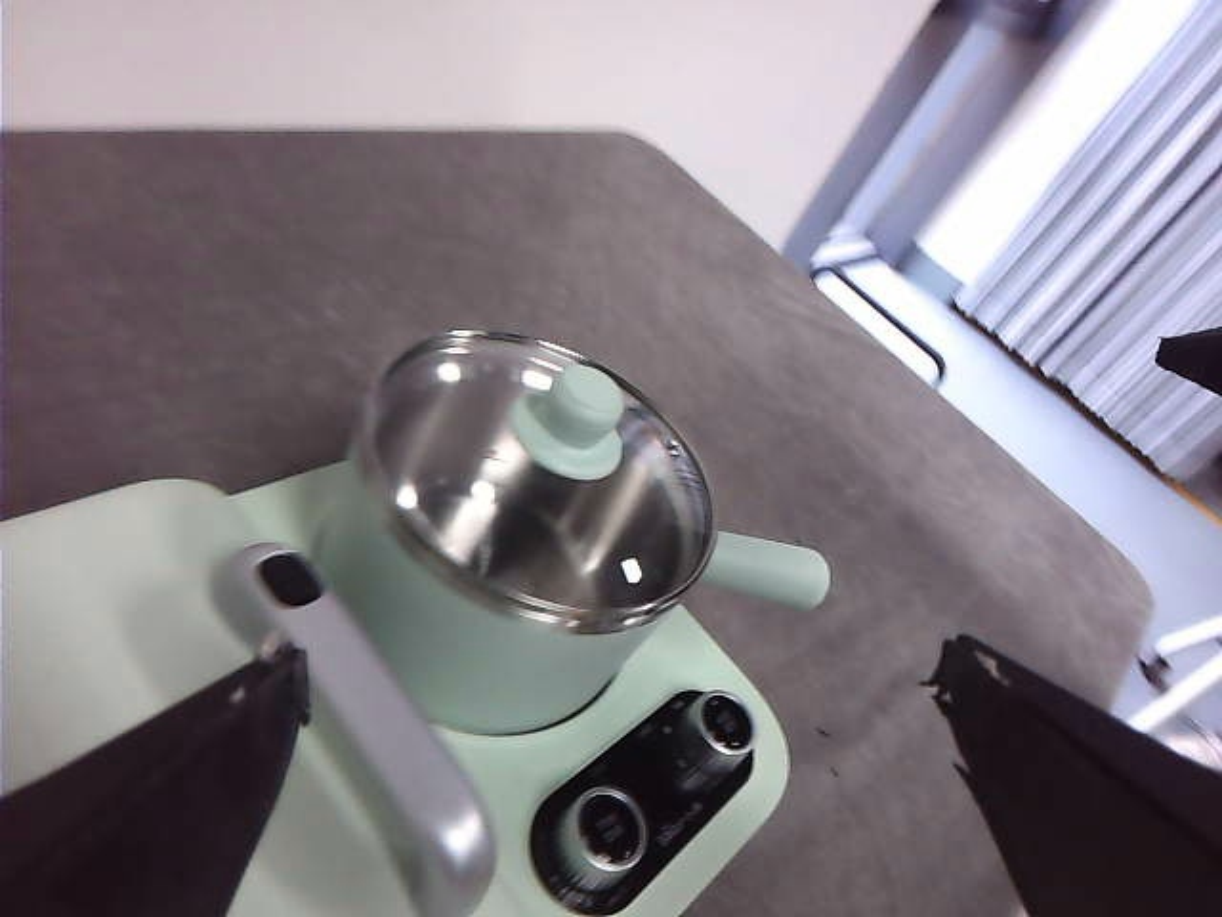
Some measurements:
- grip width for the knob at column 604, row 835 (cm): 4
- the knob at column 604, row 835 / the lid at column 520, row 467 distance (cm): 15
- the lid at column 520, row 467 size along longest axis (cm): 15
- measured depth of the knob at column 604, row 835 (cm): 34
